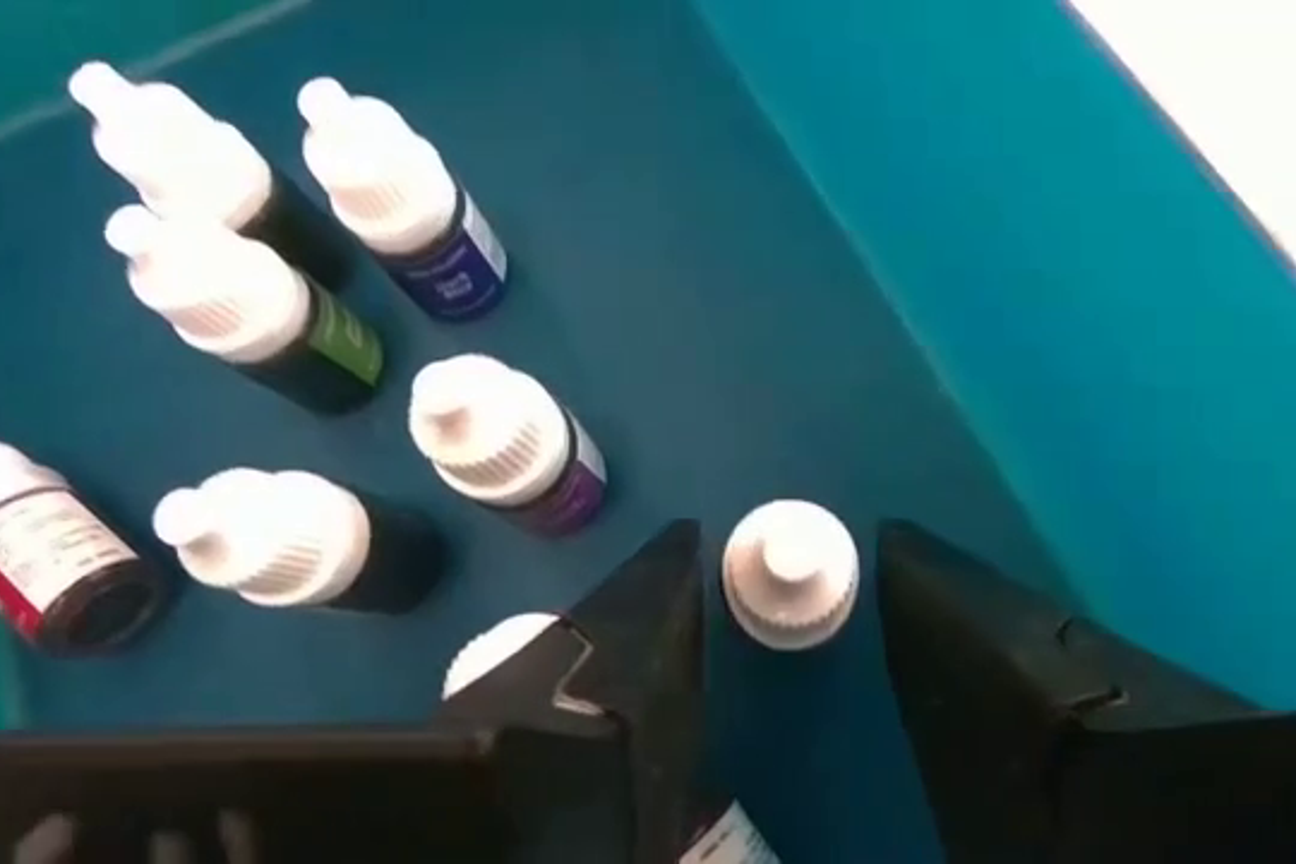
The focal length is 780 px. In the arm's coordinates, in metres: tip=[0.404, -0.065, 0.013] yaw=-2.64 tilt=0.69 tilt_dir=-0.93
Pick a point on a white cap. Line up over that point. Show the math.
White cap: at (790, 553)
Spot straight below the gripper: (803, 562)
Gap right in the picture ≈ 0.000 m
Gap up in the picture ≈ -0.001 m
Picture right, in the arm's axes = (cos(yaw), sin(yaw)) = (cos(-2.64), sin(-2.64)) = (-0.877, -0.481)
Picture up, in the arm's axes = (-sin(yaw), cos(yaw)) = (0.481, -0.877)
Move = gap right × picture right + gap up × picture up = 0.000 × (-0.877, -0.481) + (-0.001) × (0.481, -0.877) = (0.000, 0.001) m
Target = tip + move = (0.404, -0.065) + (0.000, 0.001) = (0.404, -0.064) m
Length of the move = √(0.000² + 0.001²) = 0.001 m
Lined up before moving (within 0.02 m)? 0.001 < 0.02, so yes
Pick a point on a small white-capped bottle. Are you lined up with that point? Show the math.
Small white-capped bottle: at (402, 202)
Spot straight below the gripper: (803, 562)
Gap right in the picture ≈ -0.057 m
Gap up in the picture ≈ 0.050 m
Picture right, in the arm's axes = (cos(yaw), sin(yaw)) = (cos(-2.64), sin(-2.64)) = (-0.877, -0.481)
Picture up, in the arm's axes = (-sin(yaw), cos(yaw)) = (0.481, -0.877)
Move = gap right × picture right + gap up × picture up = -0.057 × (-0.877, -0.481) + 0.050 × (0.481, -0.877) = (0.074, -0.016) m
Target = tip + move = (0.404, -0.065) + (0.074, -0.016) = (0.478, -0.081) m
Length of the move = √(0.074² + (-0.016)²) = 0.076 m
Lined up (within 0.02 m)? 0.076 ≥ 0.02, so no
